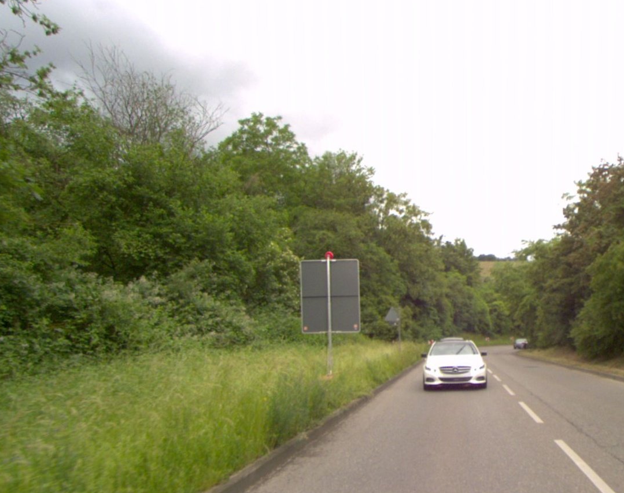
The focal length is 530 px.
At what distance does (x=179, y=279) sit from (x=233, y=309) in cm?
236

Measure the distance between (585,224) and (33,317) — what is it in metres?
24.2

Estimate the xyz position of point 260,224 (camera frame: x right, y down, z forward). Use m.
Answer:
(-2.20, -0.98, 28.43)

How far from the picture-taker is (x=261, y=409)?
23.7ft

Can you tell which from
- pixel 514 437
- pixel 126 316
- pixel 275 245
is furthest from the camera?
pixel 275 245

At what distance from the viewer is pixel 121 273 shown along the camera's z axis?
25865 mm

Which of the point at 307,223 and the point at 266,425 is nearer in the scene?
the point at 266,425

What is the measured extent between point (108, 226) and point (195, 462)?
2518 cm

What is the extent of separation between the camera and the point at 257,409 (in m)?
7.18

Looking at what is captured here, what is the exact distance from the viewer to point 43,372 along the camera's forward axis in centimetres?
1399

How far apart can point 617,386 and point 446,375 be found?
529 cm

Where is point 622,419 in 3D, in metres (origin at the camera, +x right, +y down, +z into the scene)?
(5.63, 3.08, 8.28)

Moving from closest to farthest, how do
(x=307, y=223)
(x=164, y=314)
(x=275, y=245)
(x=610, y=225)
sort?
(x=164, y=314) < (x=610, y=225) < (x=275, y=245) < (x=307, y=223)

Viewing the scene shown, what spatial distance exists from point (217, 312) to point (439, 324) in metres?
43.7

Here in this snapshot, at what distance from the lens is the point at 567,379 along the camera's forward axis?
16485 millimetres

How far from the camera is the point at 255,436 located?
6772 millimetres

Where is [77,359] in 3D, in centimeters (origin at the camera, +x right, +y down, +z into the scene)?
(-597, 313, 1601)

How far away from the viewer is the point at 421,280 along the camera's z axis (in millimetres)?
50789

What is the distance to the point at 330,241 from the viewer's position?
39505mm

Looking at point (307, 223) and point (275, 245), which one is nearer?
point (275, 245)

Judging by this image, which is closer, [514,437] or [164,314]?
[514,437]

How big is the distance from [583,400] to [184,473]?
968cm

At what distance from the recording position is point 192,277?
73.0ft
